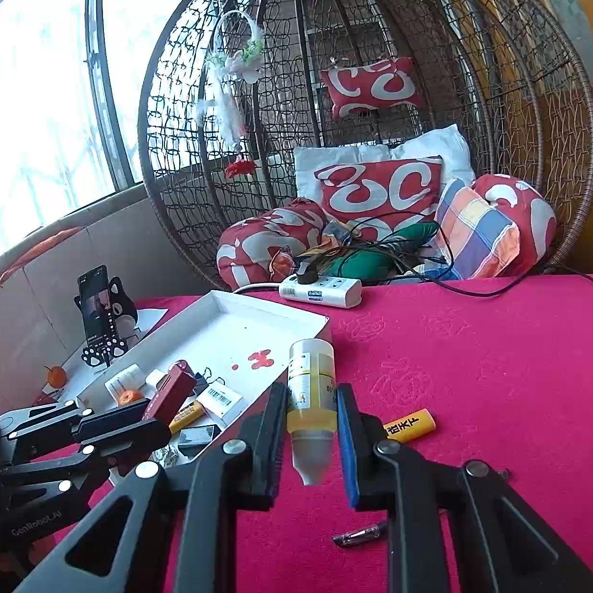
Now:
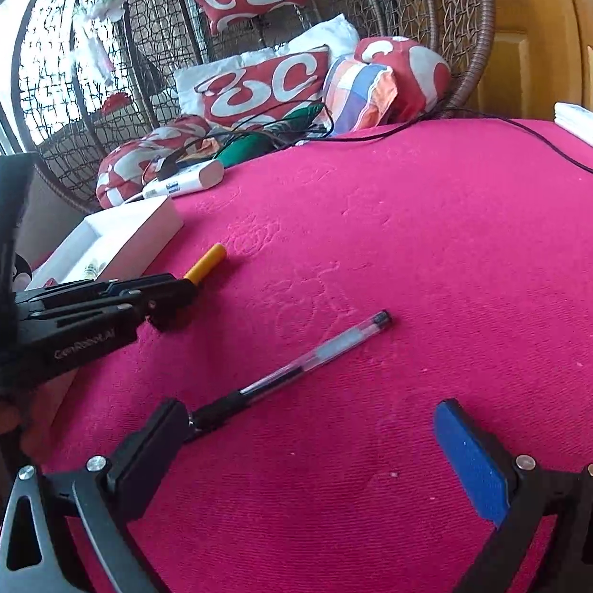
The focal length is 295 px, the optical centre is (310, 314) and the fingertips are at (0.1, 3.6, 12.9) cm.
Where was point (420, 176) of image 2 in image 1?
[533, 349]
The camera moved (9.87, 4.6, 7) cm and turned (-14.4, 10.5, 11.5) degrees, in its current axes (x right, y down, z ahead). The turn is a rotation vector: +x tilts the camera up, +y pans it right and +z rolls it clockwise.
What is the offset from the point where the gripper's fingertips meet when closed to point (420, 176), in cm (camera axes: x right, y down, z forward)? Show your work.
Match in image 1: (533, 349)
Lens distortion: too large to triangulate
Depth ≈ 22.9 cm
Right of the camera ≈ 9.8 cm
Down from the camera ≈ -12.3 cm
From the fingertips = (right, down, depth) − fingertips = (9.8, -12.3, 22.9) − (0.1, 3.6, 12.9) = (9.7, -15.9, 10.0) cm
If I closed now, would that point be between the fingertips? no
